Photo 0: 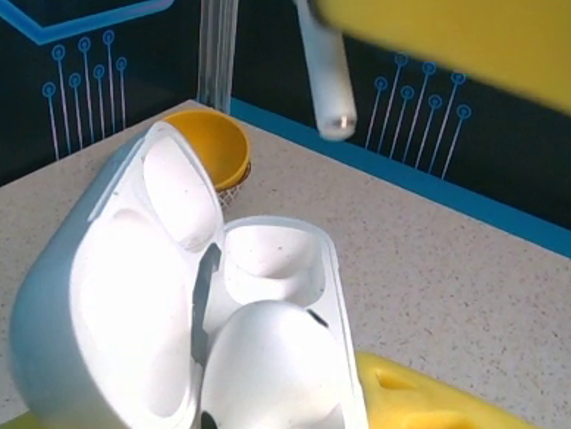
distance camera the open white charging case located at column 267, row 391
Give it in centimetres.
~5.7 centimeters

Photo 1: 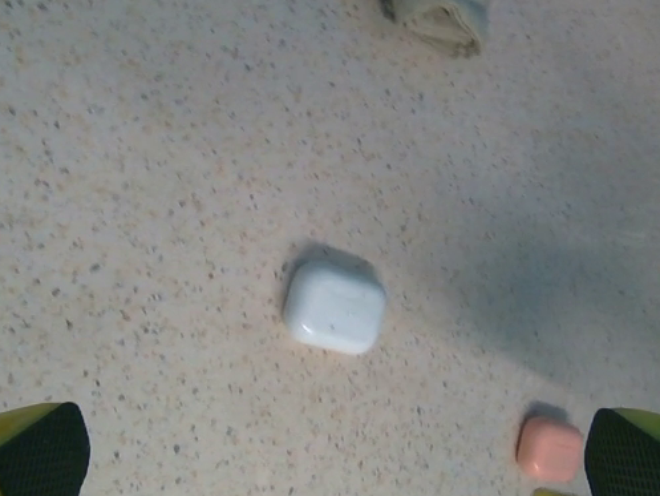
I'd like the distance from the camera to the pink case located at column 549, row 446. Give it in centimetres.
~37.5 centimeters

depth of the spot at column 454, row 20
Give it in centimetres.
~29.5 centimeters

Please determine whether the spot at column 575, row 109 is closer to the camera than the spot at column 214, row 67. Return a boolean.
False

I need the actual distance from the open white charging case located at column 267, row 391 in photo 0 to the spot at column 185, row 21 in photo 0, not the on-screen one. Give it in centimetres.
~77.9 centimeters

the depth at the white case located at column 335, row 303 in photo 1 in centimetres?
~27.6 centimeters

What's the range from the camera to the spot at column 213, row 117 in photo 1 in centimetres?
~25.7 centimeters

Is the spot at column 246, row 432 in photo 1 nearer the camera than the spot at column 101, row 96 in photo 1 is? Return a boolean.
False

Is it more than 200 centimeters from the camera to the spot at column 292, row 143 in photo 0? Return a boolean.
False

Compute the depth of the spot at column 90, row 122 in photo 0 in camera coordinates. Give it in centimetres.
~69.4 centimeters

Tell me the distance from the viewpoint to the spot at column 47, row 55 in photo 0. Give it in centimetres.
~60.1 centimeters

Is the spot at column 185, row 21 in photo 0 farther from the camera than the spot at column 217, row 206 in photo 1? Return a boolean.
True

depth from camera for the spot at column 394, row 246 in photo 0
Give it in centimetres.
~61.0 centimeters

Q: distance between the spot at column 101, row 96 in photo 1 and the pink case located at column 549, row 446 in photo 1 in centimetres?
~36.7 centimeters

